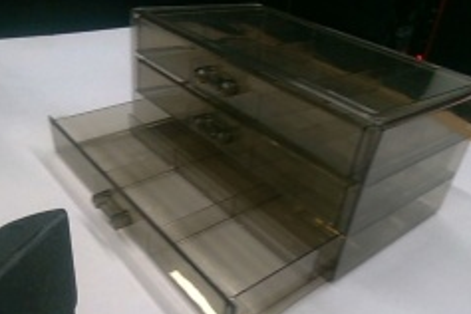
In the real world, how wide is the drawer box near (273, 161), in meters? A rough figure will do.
My estimate is 0.25 m.

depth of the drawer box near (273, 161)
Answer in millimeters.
Close to 264 mm.

